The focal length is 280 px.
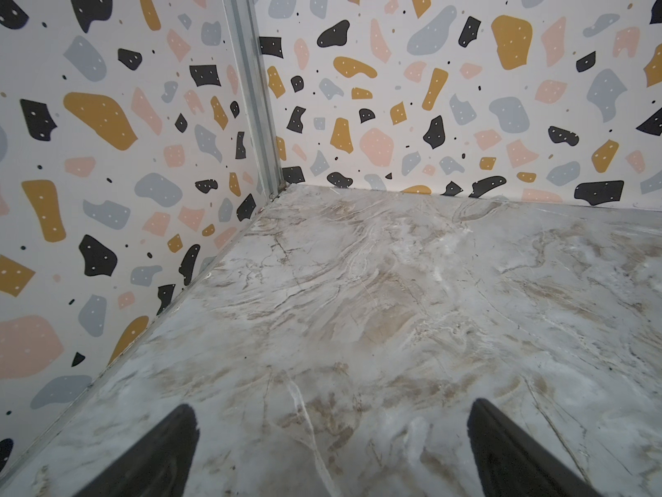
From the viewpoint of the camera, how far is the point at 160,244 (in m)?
0.348

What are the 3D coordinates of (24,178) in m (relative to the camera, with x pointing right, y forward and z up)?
(-0.247, 0.227, 0.053)

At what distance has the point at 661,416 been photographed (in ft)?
0.600

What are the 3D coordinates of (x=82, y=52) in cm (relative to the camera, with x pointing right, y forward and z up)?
(-22.4, 25.7, 16.5)

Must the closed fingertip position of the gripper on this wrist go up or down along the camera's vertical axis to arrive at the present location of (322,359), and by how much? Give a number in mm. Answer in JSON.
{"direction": "down", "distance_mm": 35}

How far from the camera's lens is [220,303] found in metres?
0.294

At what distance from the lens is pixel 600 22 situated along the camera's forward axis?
1.090 feet

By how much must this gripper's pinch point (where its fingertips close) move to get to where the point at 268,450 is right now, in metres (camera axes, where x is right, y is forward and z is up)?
(-0.042, 0.090, -0.074)

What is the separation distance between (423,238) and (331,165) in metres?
0.240

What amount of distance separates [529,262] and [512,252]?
0.070 ft

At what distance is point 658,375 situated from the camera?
0.668 feet

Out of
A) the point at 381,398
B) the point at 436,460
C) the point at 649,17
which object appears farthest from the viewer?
the point at 649,17

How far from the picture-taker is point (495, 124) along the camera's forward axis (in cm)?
41.4

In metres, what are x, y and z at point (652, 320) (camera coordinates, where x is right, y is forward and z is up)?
(0.281, 0.241, -0.059)

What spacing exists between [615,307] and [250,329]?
339 mm

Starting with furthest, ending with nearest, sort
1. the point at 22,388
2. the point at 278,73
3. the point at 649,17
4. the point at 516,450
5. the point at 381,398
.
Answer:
the point at 278,73 > the point at 649,17 > the point at 22,388 > the point at 381,398 > the point at 516,450

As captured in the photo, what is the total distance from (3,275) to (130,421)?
5.88 inches

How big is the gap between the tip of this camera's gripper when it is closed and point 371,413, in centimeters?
12.2

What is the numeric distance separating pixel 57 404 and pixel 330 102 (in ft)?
1.591

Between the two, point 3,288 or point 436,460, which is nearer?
point 436,460

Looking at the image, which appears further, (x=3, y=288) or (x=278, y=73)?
(x=278, y=73)

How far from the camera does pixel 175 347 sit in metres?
0.254

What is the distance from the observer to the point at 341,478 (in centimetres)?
16.8

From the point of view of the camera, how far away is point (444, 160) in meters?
0.459

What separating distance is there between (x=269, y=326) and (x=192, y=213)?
0.216 meters

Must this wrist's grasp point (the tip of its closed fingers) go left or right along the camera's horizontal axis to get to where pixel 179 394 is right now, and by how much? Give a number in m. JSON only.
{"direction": "left", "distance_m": 0.121}

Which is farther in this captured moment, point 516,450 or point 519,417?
point 519,417
